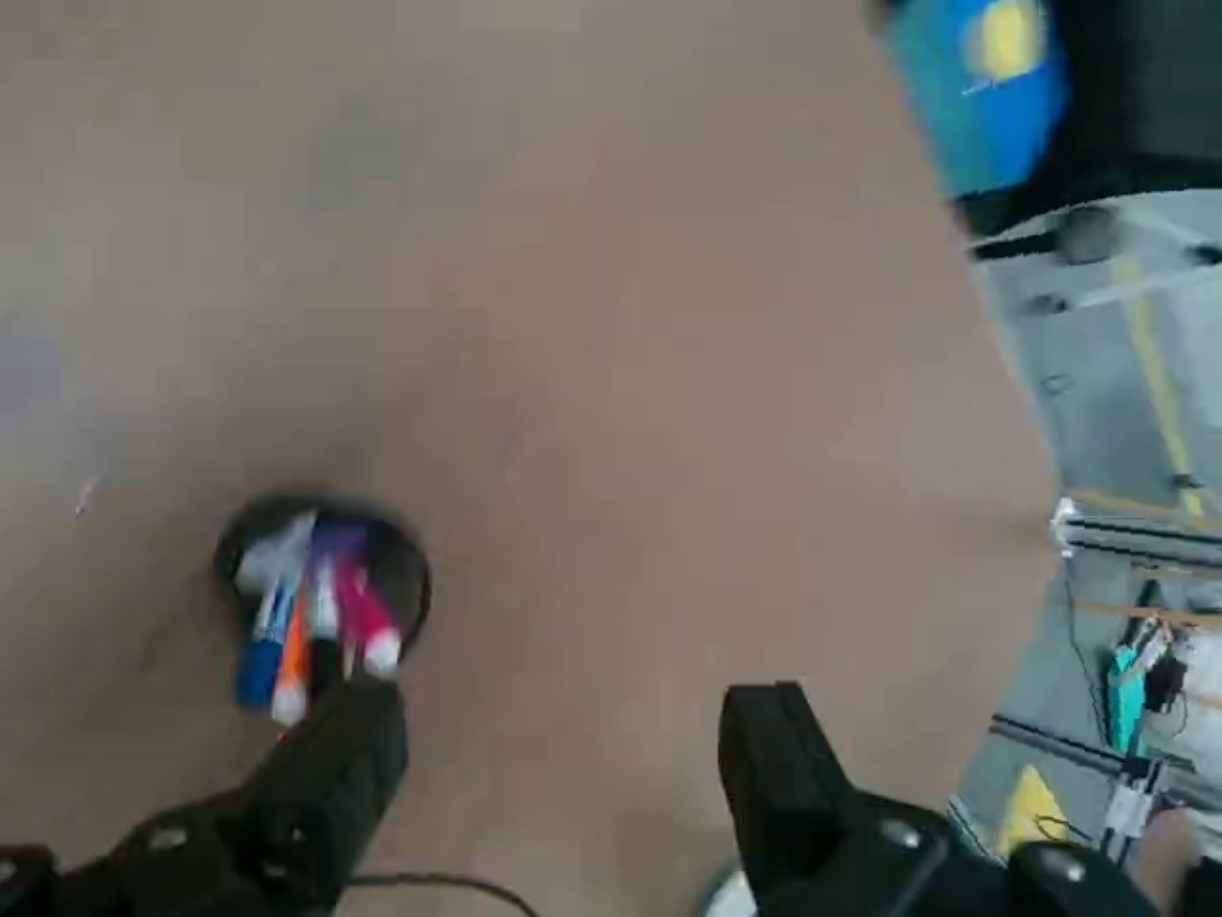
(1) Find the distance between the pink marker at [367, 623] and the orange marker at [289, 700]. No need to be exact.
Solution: 4 cm
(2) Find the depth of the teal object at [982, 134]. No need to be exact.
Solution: 117 cm
